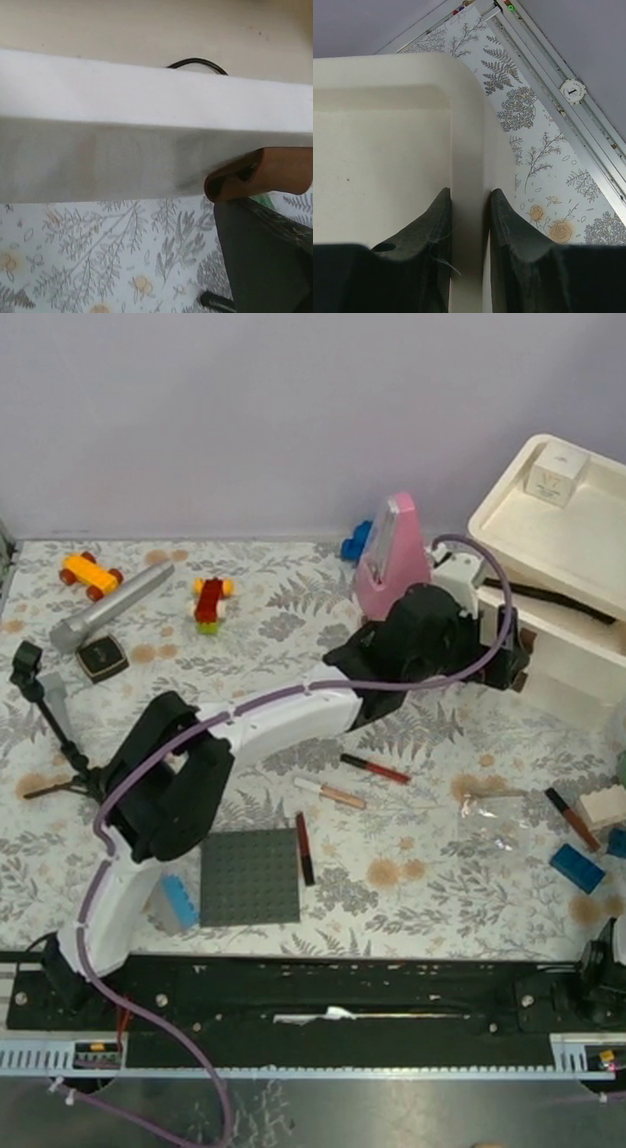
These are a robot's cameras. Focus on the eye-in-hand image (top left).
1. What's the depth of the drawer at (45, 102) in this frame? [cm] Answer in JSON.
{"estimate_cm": 7.4}
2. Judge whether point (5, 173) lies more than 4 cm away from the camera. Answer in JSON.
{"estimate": true}
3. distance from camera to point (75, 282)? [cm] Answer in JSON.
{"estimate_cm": 28.4}
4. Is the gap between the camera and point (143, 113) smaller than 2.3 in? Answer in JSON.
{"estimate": false}
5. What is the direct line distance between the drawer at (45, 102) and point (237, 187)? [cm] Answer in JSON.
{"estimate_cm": 6.4}
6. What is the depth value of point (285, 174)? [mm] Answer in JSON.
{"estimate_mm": 107}
